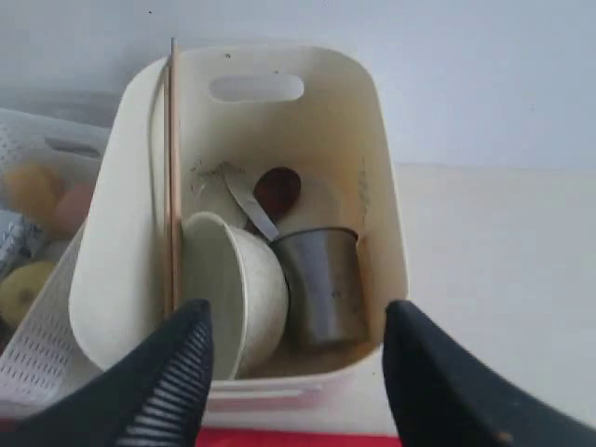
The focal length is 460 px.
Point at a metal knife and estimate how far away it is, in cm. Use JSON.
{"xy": [249, 209], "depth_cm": 42.2}
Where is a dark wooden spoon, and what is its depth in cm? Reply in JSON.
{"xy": [277, 191], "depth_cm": 41.2}
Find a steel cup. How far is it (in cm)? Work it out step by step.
Position in the image: (324, 283)
Edge pixels: (312, 229), (331, 350)
Span in the image = √((331 − 312)² + (350 − 229)²) = 122 px
Real span ≈ 8.3 cm
Distance from the camera = focal length × real span / span in the image = 460 × 8.3 / 122 = 31.3 cm
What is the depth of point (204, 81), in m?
0.361
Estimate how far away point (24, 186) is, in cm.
40.4
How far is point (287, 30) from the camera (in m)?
0.341
